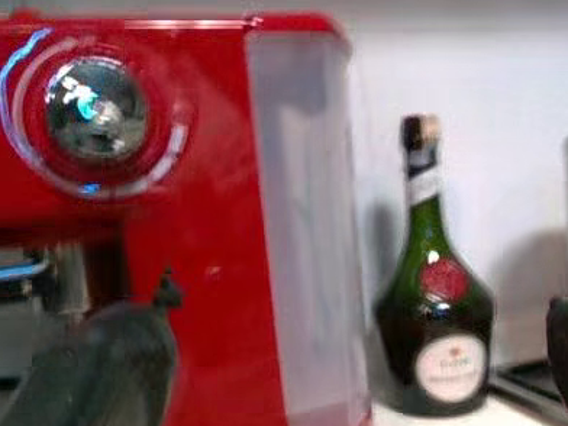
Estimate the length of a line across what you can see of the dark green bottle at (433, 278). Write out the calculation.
Actual size ~ 23.7 cm
Edge pixels: (433, 116), (433, 415)
Apparent size = 415 - 116 = 299 px
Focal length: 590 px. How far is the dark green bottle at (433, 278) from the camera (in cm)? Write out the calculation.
Depth = focal length * actual size / apparent size = 590 * 23.7 / 299 = 46.8 cm
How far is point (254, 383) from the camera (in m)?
0.307
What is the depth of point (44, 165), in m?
0.266
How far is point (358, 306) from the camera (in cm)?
36.5
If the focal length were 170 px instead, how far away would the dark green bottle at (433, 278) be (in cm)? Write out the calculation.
Depth = focal length * actual size / apparent size = 170 * 23.7 / 299 = 13.5 cm
